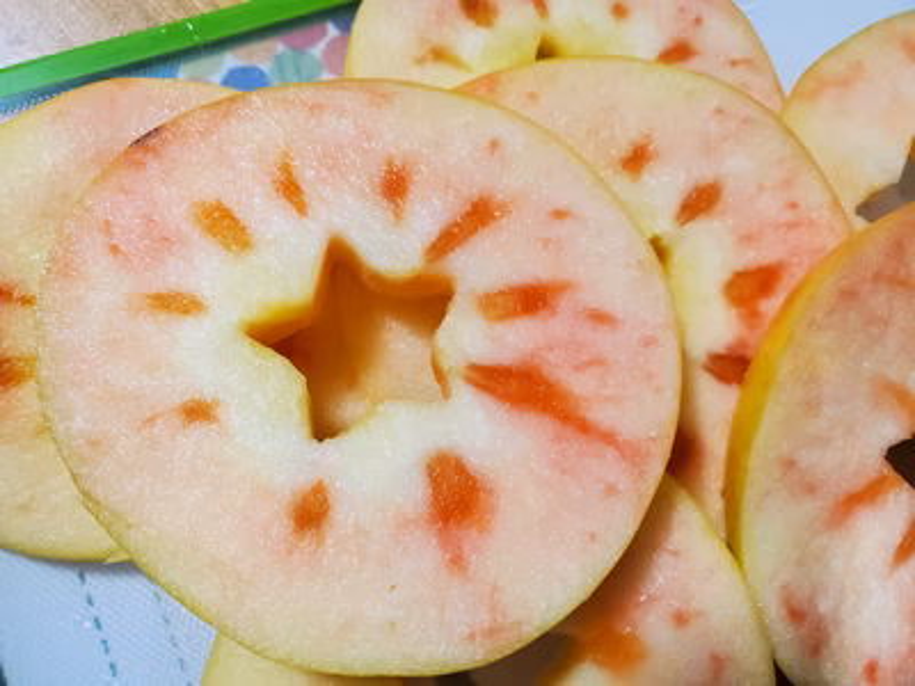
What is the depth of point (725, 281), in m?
0.104
